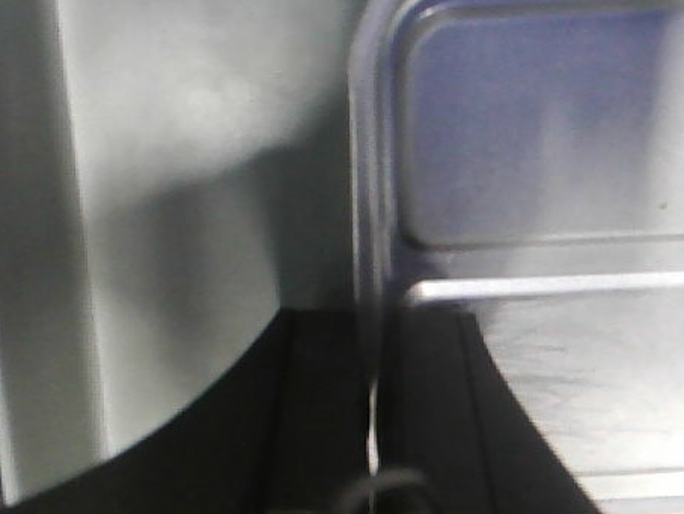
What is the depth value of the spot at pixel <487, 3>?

roughly 10.7 centimetres

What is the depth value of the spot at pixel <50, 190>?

roughly 11.6 centimetres

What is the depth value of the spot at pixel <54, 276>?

roughly 12.0 centimetres

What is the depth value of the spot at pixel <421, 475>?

roughly 7.8 centimetres

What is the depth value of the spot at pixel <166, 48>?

roughly 11.2 centimetres

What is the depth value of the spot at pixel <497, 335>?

roughly 12.6 centimetres

